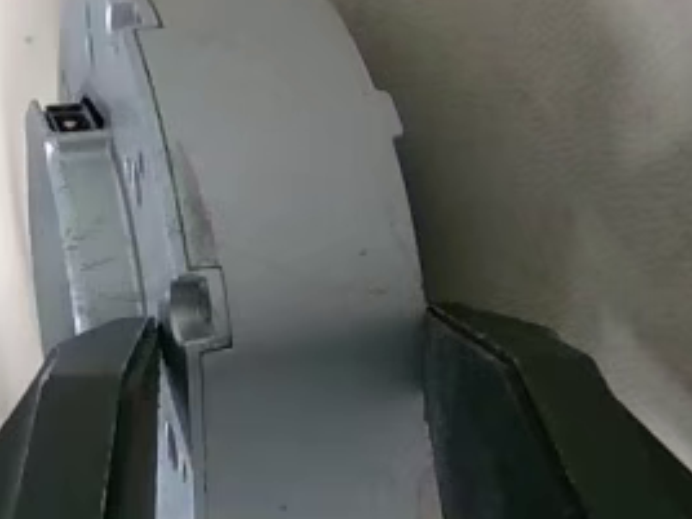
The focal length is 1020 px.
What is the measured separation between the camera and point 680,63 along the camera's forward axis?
0.302 ft

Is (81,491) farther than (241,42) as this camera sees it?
No

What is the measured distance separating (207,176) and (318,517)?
36 mm

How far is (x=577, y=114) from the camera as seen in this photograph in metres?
0.104

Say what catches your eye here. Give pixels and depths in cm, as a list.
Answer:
- motor housing [274, 169]: 9.6 cm

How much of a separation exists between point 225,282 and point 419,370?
2.1 cm

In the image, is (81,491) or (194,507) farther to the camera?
(194,507)

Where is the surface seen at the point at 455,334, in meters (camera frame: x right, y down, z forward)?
(0.009, 0.006, 0.091)

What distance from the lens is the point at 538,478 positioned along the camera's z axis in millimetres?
74

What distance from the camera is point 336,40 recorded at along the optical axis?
0.340 ft

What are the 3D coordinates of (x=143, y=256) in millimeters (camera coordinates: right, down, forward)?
(-21, 0, 104)

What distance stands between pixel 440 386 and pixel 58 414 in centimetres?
3.7

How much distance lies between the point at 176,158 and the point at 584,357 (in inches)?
1.57

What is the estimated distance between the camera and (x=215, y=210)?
0.308ft

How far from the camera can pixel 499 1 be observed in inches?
4.32

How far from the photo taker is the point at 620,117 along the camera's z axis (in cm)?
10.0

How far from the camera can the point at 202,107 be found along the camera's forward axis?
0.319 ft
